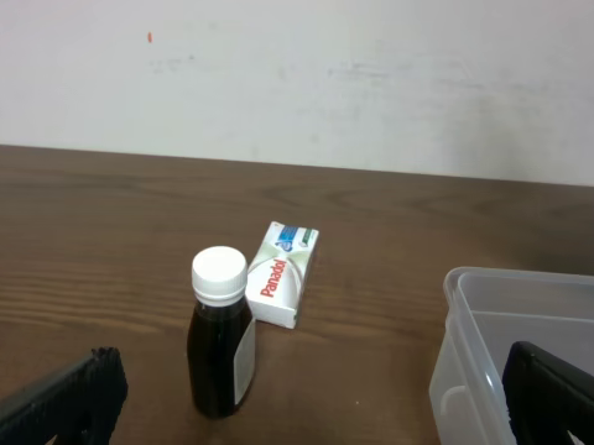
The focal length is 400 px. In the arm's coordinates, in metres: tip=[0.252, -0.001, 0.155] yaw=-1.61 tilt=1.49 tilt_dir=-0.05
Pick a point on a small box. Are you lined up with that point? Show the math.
Small box: at (281, 263)
Where the gripper would land if lowered vertically: below the image
Offset right in the image ≈ -0.006 m
Offset up in the image ≈ 0.224 m
Image right, in the arm's axes = (cos(yaw), sin(yaw)) = (cos(-1.61), sin(-1.61)) = (-0.039, -0.999)
Image up, in the arm's axes = (-sin(yaw), cos(yaw)) = (0.999, -0.039)
Move = offset right * image right + offset up * image up = -0.006 * (-0.039, -0.999) + 0.224 * (0.999, -0.039) = (0.224, -0.003) m
New position = tip + move = (0.252, -0.001) + (0.224, -0.003) = (0.476, -0.004) m
Length of the move = sqrt(0.224^2 + (-0.003)^2) = 0.224 m
Lined up (within 0.02 m)? 0.224 >= 0.02, so no
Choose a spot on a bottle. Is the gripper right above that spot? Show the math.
Bottle: at (220, 340)
Where the gripper would land if lowered vertically: below the image
Offset right in the image ≈ -0.037 m
Offset up in the image ≈ 0.095 m
Image right, in the arm's axes = (cos(yaw), sin(yaw)) = (cos(-1.61), sin(-1.61)) = (-0.039, -0.999)
Image up, in the arm's axes = (-sin(yaw), cos(yaw)) = (0.999, -0.039)
Move = offset right * image right + offset up * image up = -0.037 * (-0.039, -0.999) + 0.095 * (0.999, -0.039) = (0.096, 0.033) m
New position = tip + move = (0.252, -0.001) + (0.096, 0.033) = (0.348, 0.032) m
Length of the move = sqrt(0.096^2 + 0.033^2) = 0.102 m
Lined up (within 0.02 m)? 0.102 >= 0.02, so no
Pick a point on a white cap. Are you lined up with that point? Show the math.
White cap: at (218, 263)
Where the gripper would land if lowered vertically: below the image
Offset right in the image ≈ -0.040 m
Offset up in the image ≈ 0.113 m
Image right, in the arm's axes = (cos(yaw), sin(yaw)) = (cos(-1.61), sin(-1.61)) = (-0.039, -0.999)
Image up, in the arm's axes = (-sin(yaw), cos(yaw)) = (0.999, -0.039)
Move = offset right * image right + offset up * image up = -0.040 * (-0.039, -0.999) + 0.113 * (0.999, -0.039) = (0.114, 0.036) m
New position = tip + move = (0.252, -0.001) + (0.114, 0.036) = (0.366, 0.035) m
Length of the move = sqrt(0.114^2 + 0.036^2) = 0.120 m
Lined up (within 0.02 m)? 0.120 >= 0.02, so no
